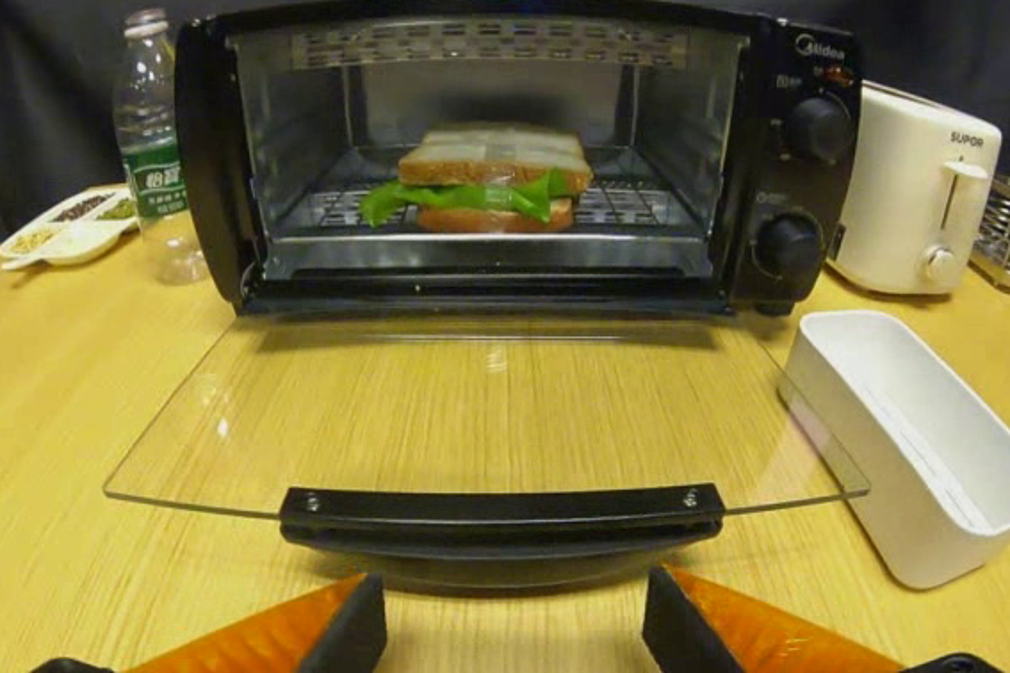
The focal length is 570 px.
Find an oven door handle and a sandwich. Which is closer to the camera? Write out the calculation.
Oven door handle: at (627, 520), depth ≈ 16.0 cm
Sandwich: at (494, 177), depth ≈ 28.2 cm
Comparison: 16.0 < 28.2
Answer: oven door handle
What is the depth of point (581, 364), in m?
0.29
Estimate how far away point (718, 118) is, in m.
0.27
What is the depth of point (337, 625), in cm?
11.0
